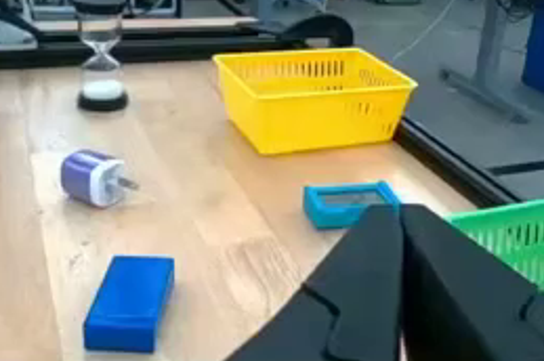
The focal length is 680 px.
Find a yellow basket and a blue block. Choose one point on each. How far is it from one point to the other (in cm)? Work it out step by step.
Yellow basket: pixel (309, 99), depth: about 55.1 cm
Blue block: pixel (127, 309), depth: about 34.4 cm
Offset across the image: about 14.0 cm
Depth offset = 55.1 - 34.4 = 20.7 cm
Total distance = sqrt(offset across the image^2 + depth offset^2) = sqrt(14.0^2 + 20.7^2) = 25.0 cm
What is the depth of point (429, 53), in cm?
366.4
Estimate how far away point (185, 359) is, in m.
0.338
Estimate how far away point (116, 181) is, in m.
0.460
